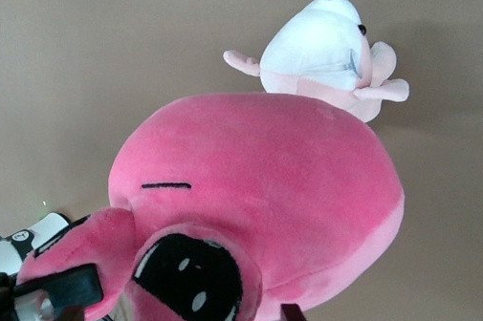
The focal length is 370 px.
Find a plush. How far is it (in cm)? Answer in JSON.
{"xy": [254, 202], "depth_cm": 16.2}
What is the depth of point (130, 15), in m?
0.64
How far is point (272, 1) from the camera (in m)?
0.49
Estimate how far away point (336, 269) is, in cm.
17.2
